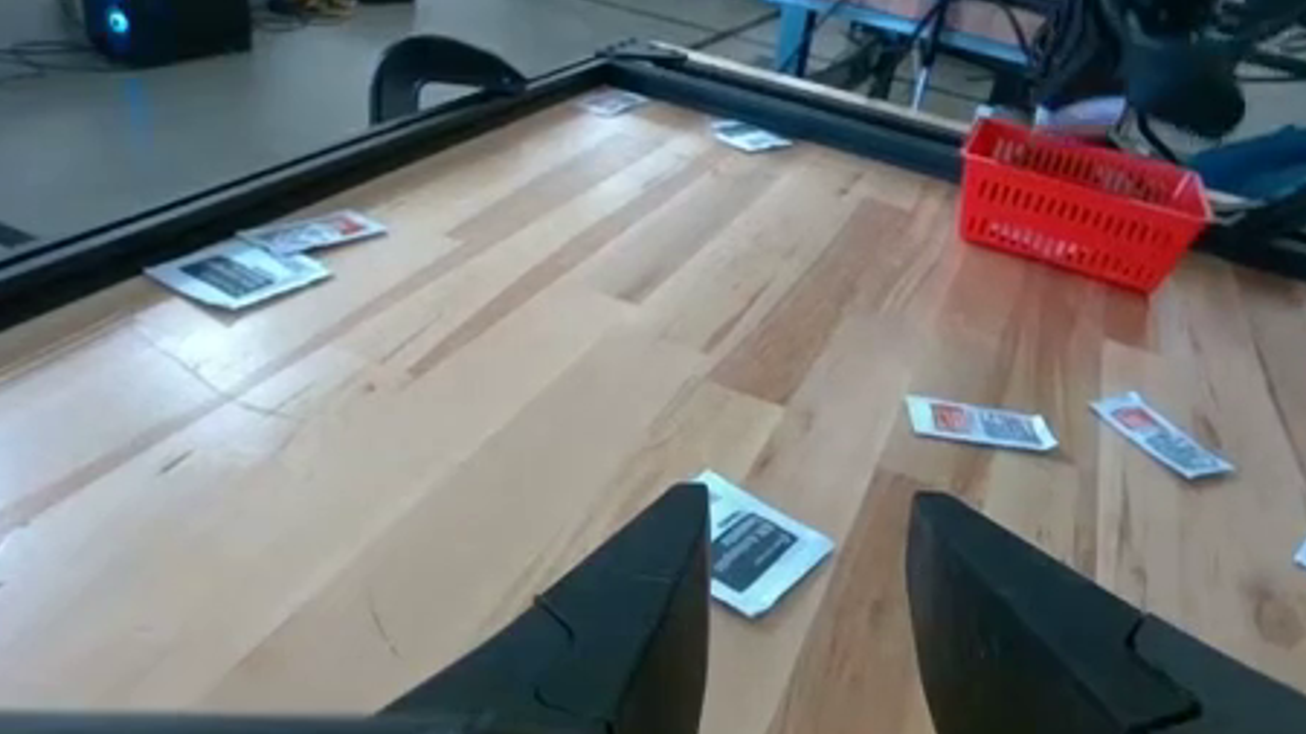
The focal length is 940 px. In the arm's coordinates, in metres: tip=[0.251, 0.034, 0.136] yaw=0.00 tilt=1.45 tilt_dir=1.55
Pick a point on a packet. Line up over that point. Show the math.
Packet: at (753, 549)
Going straight down, the gripper lands: below the picture
Offset right in the picture ≈ 0.017 m
Offset up in the picture ≈ 0.173 m
Picture right, in the arm's axes = (cos(yaw), sin(yaw)) = (cos(0.00), sin(0.00)) = (1.000, 0.000)
Picture up, in the arm's axes = (-sin(yaw), cos(yaw)) = (0.000, 1.000)
Move = offset right × picture right + offset up × picture up = 0.017 × (1.000, 0.000) + 0.173 × (0.000, 1.000) = (0.017, 0.173) m
Goal = tip + move = (0.251, 0.034) + (0.017, 0.173) = (0.268, 0.207) m
Length of the move = √(0.017² + 0.173²) = 0.174 m
Lined up to begin with (within 0.02 m)? 0.174 ≥ 0.02, so no
